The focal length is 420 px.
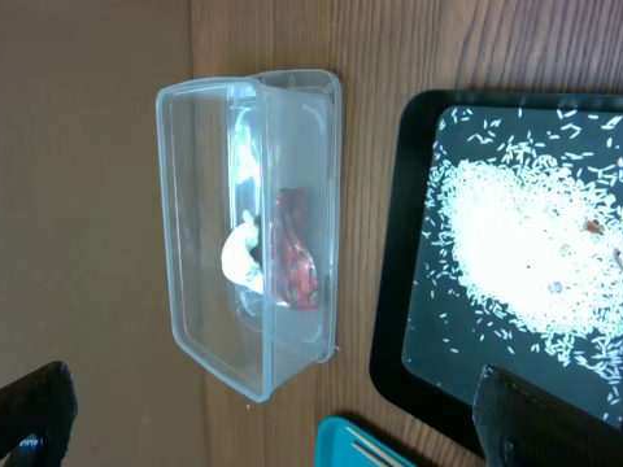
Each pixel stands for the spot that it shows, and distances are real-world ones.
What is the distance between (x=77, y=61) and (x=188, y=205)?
21.7 cm

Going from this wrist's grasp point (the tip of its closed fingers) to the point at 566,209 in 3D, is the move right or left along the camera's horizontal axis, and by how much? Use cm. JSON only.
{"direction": "right", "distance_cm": 18.3}

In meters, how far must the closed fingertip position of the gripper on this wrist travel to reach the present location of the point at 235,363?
0.414

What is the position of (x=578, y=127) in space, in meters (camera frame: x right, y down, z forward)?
(0.174, -0.069, 0.290)

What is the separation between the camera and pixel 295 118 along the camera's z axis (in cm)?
39.0

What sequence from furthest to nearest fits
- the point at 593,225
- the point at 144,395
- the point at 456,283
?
the point at 144,395 > the point at 456,283 > the point at 593,225

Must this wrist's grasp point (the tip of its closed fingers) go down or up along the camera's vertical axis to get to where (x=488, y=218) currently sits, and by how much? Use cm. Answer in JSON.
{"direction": "up", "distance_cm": 4.6}

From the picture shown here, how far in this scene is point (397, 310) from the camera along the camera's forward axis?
40.9 cm

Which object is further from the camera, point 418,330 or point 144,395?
point 144,395

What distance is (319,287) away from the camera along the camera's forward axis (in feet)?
1.517

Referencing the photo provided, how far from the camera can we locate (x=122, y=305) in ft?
1.908

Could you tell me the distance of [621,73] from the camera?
0.274 m

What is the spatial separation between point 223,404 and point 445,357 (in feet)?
1.422

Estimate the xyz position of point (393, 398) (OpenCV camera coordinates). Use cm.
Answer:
(7.5, 15.2, 39.6)

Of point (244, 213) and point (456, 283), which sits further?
point (244, 213)

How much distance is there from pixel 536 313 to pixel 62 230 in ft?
1.685

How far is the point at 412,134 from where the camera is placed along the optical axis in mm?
360

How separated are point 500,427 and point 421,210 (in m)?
0.304

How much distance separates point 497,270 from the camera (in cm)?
34.5

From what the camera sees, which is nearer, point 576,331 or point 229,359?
point 576,331

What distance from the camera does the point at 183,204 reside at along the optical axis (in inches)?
19.79

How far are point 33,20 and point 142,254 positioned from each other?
0.316m

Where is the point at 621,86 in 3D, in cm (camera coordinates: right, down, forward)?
(19.0, -9.1, 27.6)

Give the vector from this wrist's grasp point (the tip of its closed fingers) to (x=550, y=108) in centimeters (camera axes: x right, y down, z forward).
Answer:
(17.0, -11.9, 20.3)

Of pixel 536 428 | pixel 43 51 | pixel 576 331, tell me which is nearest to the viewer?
pixel 536 428

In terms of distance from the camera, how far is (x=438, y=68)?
1.143ft

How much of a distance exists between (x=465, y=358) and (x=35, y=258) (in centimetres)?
48.7
